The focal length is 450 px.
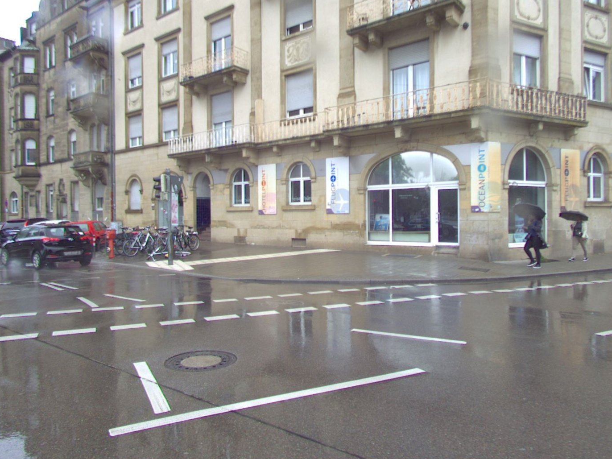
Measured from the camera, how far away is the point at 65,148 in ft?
105

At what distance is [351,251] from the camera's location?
56.9 feet

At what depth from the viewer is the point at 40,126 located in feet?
114

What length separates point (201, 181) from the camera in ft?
78.3

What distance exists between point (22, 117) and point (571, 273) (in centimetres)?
3852

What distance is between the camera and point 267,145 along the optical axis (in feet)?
63.9

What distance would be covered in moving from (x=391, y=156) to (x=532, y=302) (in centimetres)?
684

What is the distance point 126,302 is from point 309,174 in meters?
15.6

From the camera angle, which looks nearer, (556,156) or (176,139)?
(556,156)

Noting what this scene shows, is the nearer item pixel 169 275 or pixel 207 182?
pixel 169 275

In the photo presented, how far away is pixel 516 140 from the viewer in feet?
49.0

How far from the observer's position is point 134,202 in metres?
27.1

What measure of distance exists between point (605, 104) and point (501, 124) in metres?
5.93

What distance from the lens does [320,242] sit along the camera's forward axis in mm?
18444

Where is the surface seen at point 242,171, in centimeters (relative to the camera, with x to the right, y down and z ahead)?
(-347, -305, 2404)

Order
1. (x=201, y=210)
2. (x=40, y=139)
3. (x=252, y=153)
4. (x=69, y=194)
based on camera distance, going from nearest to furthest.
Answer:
(x=252, y=153)
(x=201, y=210)
(x=69, y=194)
(x=40, y=139)

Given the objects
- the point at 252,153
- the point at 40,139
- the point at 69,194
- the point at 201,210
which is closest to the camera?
the point at 252,153

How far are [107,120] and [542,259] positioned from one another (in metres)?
26.2

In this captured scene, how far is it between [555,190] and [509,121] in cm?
321

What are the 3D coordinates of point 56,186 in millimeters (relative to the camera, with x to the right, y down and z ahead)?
(-18910, -3193, 33188)

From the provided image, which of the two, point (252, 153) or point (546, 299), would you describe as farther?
point (252, 153)

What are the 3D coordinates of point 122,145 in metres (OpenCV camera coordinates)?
(-11.56, -5.13, 27.63)

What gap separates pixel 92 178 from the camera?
3003cm
